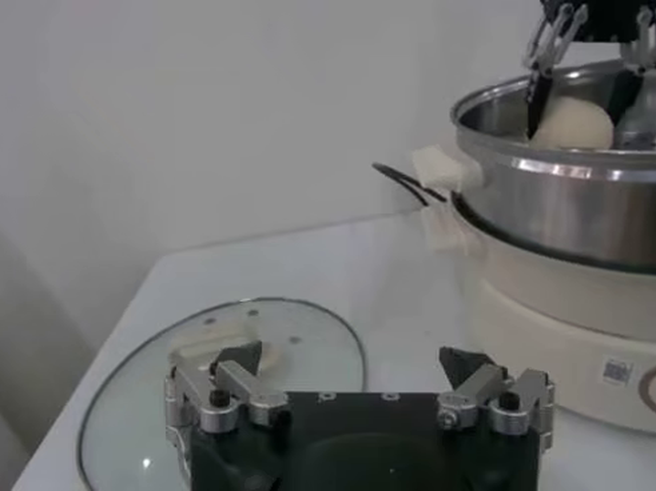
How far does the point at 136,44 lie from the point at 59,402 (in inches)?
27.82

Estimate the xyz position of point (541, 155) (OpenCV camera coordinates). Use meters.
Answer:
(0.135, -0.057, 0.275)

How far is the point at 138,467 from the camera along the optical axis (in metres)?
0.368

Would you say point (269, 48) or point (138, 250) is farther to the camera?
point (138, 250)

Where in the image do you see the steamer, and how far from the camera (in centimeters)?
(607, 200), 25.9 centimeters

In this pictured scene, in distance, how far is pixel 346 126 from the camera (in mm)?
658

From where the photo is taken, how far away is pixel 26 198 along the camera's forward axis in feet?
2.228

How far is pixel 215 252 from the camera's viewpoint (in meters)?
0.710

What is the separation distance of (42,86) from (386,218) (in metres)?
0.540

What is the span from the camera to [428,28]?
1.965 feet

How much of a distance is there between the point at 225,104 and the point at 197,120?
0.159 feet

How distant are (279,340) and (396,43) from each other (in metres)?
0.429

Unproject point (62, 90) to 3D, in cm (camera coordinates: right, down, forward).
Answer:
(-37.5, -21.9, 61.4)

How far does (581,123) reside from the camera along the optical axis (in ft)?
1.312

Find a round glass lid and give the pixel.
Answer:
(128, 418)

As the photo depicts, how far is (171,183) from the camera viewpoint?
2.245 feet

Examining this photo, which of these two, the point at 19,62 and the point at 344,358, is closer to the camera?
the point at 344,358

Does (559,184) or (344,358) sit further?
(344,358)

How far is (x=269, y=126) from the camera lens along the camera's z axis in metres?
0.653
